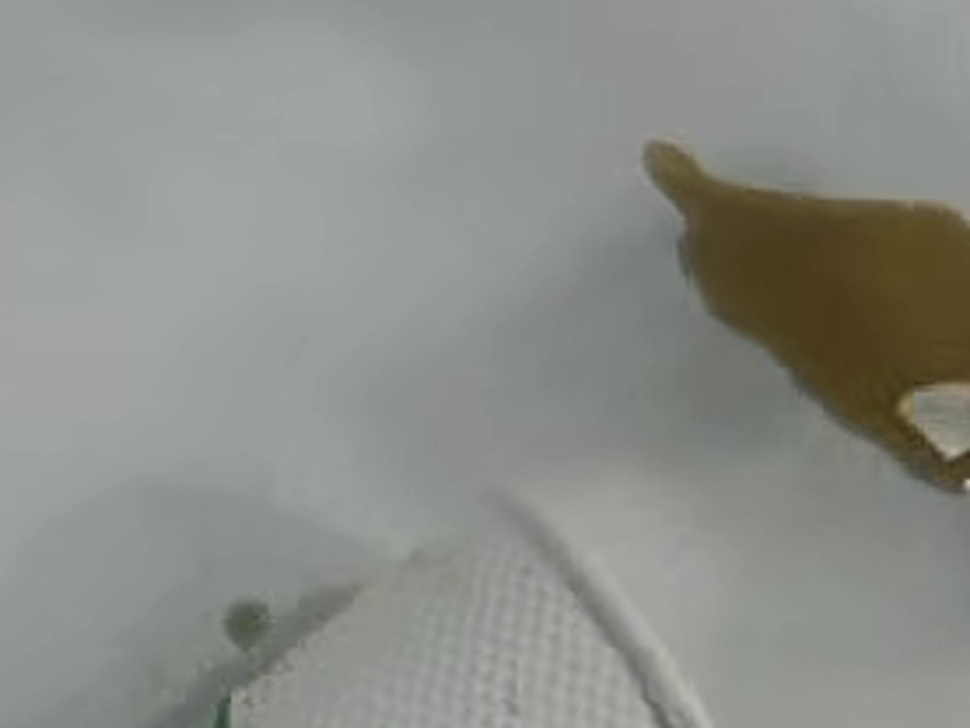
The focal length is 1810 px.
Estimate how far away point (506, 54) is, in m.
0.392
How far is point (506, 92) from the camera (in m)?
0.393
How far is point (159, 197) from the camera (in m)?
0.372
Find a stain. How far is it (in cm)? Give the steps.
Position in the image: (905, 320)
Edge pixels: (797, 379), (927, 205)
Apparent size = √((927 - 797)² + (379 - 205)²) = 217 px
Physical size ≈ 4.7 cm
Depth = focal length × physical size / apparent size = 1810 × 4.7 / 217 = 39.2 cm
